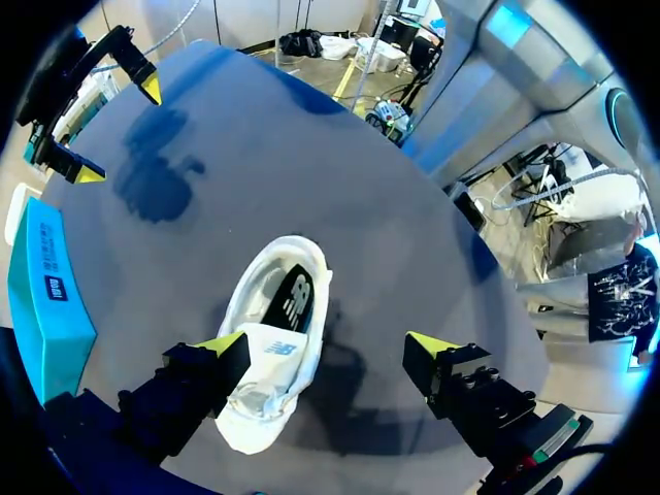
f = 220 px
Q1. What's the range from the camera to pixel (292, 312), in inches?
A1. 9.0 inches.

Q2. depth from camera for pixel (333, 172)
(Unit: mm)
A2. 324 millimeters.

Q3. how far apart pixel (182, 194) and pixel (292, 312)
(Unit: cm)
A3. 25.2 centimeters.

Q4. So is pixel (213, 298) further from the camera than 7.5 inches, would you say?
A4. Yes.

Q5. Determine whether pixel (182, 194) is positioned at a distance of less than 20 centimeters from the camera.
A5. No.

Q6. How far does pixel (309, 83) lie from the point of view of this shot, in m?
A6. 1.355 meters.

